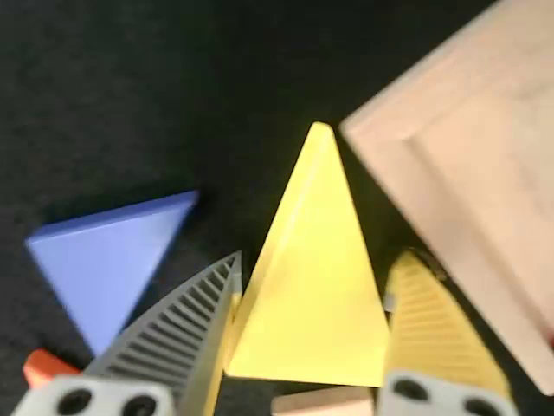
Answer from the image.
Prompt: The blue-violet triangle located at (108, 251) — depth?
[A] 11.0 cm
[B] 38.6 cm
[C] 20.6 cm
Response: [A] 11.0 cm

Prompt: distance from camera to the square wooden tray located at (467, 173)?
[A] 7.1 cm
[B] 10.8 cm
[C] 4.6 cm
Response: [B] 10.8 cm

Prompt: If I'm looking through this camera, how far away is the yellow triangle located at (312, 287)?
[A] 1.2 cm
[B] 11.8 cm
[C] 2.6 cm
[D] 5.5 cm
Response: [B] 11.8 cm

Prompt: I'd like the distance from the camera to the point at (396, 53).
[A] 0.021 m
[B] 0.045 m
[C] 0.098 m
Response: [C] 0.098 m

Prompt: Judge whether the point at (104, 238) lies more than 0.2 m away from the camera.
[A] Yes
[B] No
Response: [B] No

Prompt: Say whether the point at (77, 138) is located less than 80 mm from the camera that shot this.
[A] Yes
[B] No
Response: [B] No

